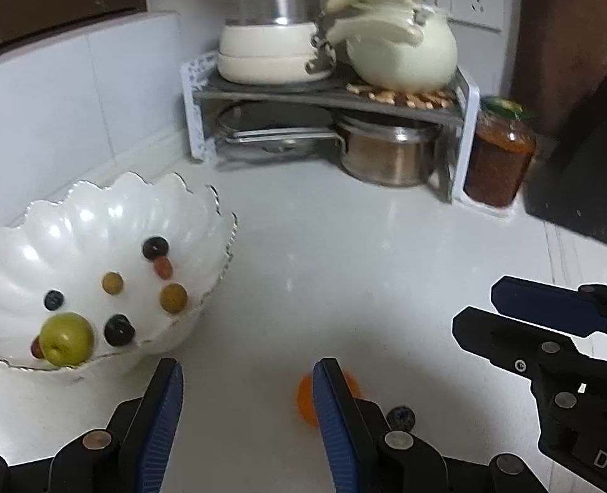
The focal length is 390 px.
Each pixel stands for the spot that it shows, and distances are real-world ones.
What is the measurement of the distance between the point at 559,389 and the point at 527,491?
1.93 inches

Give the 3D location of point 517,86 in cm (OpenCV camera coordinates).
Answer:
(34.7, -25.4, 50.4)

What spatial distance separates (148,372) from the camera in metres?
0.289

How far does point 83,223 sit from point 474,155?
513 mm

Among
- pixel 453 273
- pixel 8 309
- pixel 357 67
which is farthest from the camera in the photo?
pixel 357 67

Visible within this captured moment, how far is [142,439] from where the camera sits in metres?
0.068

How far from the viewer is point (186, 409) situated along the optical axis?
0.870 feet

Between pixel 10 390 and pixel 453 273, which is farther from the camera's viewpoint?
pixel 453 273

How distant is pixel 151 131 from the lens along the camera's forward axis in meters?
0.548

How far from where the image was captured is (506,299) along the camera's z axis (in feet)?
0.534

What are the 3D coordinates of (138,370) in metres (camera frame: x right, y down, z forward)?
(-0.136, 0.104, 0.288)

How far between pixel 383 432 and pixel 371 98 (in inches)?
18.00

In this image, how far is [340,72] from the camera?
533mm

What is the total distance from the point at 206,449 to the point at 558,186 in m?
0.536

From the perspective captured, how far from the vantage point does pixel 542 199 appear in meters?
0.480

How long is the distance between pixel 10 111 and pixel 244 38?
0.312 m

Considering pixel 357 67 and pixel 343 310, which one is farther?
pixel 357 67

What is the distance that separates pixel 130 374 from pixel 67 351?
5.9 centimetres

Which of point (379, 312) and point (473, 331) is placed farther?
point (379, 312)

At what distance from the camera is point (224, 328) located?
331 mm

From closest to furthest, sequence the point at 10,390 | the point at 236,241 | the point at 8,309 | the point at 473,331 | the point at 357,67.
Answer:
the point at 473,331
the point at 10,390
the point at 8,309
the point at 236,241
the point at 357,67

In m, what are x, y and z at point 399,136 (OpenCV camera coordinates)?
(0.127, -0.142, 0.475)

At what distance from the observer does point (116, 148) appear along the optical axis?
0.490 meters
